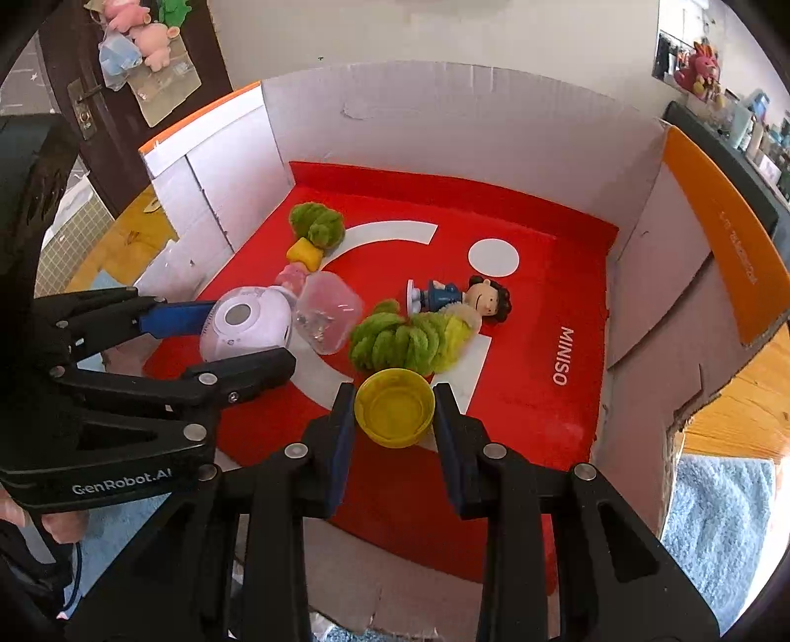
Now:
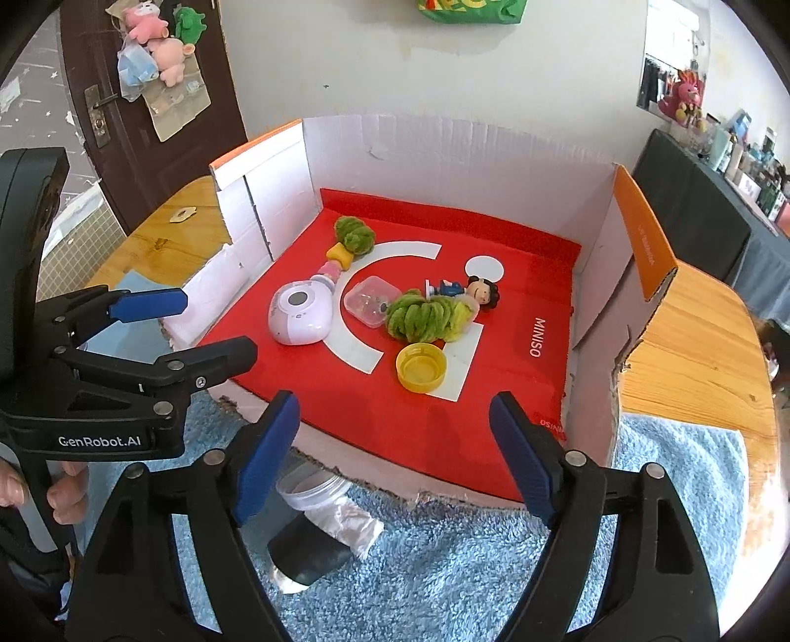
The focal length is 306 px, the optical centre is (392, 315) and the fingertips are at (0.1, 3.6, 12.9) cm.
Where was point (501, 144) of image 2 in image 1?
[514, 92]
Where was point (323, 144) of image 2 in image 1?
[289, 107]
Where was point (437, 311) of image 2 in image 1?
[417, 344]
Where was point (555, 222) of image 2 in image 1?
[584, 196]
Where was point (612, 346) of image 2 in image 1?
[671, 389]
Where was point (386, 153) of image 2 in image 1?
[367, 112]
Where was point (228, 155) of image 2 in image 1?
[163, 134]
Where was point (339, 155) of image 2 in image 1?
[311, 118]
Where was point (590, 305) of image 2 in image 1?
[633, 312]
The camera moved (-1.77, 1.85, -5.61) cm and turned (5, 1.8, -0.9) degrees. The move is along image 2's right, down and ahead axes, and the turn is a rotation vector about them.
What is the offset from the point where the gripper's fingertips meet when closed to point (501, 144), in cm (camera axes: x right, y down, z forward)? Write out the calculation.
Same point in image 1: (514, 92)
Lens distortion: too large to triangulate
Depth by eye ≈ 19.3 cm
Right of the camera ≈ 8.2 cm
Down from the camera ≈ -12.9 cm
Offset = (right, down, depth) - fingertips = (8.2, -12.9, 19.3) - (0.1, 3.6, 12.9) = (8.1, -16.5, 6.4) cm
Between the fingers? no
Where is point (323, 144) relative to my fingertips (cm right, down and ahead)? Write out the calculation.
Same point in image 1: (289, 107)
Lens distortion: too large to triangulate
Depth by eye ≈ 24.8 cm
Right of the camera ≈ -6.4 cm
Down from the camera ≈ -15.9 cm
Offset = (right, down, depth) - fingertips = (-6.4, -15.9, 24.8) - (0.1, 3.6, 12.9) = (-6.5, -19.5, 11.9) cm
Between the fingers? no
